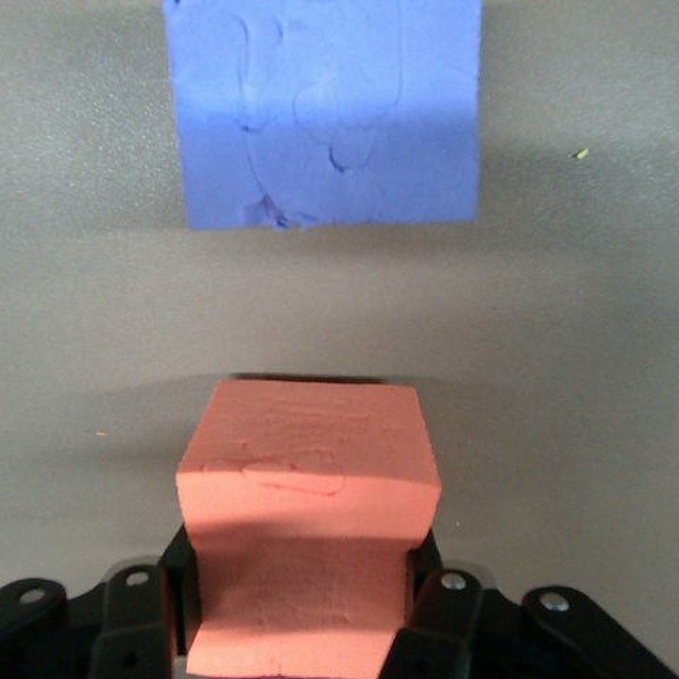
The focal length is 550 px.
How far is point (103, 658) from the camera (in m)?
0.084
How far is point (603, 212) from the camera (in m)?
0.175
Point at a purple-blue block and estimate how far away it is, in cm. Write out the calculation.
Pixel: (328, 112)
Edge pixels: (177, 114), (477, 114)
Apparent size = 477 − 177 = 300 px
True size ≈ 6.0 cm
Depth = focal length × true size / apparent size = 550 × 6.0 / 300 = 11.0 cm
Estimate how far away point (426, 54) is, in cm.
10.7
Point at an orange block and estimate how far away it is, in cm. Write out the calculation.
Pixel: (309, 481)
Edge pixels: (186, 528), (427, 531)
Apparent size = √((427 − 186)² + (531 − 528)²) = 241 px
True size ≈ 5.6 cm
Depth = focal length × true size / apparent size = 550 × 5.6 / 241 = 12.8 cm
